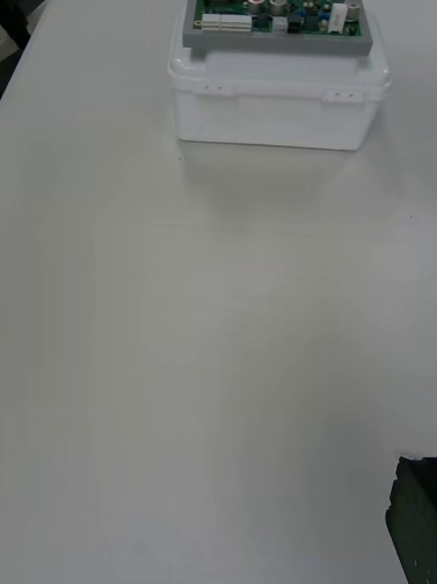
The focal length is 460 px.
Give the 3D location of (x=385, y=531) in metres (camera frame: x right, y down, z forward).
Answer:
(0.132, 0.190, 0.372)

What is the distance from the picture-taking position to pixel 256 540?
0.364 m

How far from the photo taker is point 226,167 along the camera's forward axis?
1.877 ft

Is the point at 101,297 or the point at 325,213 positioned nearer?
the point at 101,297

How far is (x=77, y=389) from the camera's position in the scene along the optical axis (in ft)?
1.374

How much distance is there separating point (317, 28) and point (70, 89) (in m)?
0.367

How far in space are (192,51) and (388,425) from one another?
43.2cm

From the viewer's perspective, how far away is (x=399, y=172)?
579 mm

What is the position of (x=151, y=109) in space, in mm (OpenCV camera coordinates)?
(-95, -258, 626)

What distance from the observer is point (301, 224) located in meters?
0.528

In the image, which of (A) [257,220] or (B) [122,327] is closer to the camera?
(B) [122,327]

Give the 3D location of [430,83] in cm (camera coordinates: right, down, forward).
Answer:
(32.1, -31.6, 67.9)

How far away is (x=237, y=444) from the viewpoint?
40.1 cm

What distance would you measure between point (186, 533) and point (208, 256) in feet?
0.879

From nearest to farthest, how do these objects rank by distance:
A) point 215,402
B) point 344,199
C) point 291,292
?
1. point 215,402
2. point 291,292
3. point 344,199

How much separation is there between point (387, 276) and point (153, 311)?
0.830 ft

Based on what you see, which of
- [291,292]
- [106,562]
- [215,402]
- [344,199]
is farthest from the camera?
[344,199]

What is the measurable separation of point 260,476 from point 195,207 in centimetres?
30.1

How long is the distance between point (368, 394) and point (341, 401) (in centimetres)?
2.7

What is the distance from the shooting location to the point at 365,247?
0.515m

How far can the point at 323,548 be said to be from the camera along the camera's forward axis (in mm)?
364

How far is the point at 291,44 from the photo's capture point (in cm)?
45.7
